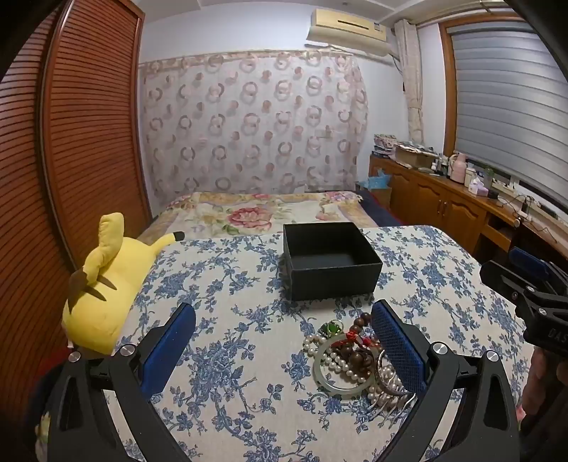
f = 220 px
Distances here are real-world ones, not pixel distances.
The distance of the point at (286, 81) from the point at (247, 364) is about 2.2 metres.
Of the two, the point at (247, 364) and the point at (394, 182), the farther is the point at (394, 182).
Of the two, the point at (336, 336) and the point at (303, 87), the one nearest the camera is the point at (336, 336).
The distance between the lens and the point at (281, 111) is 1.8 metres.
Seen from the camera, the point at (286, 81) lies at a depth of 1.7 metres.
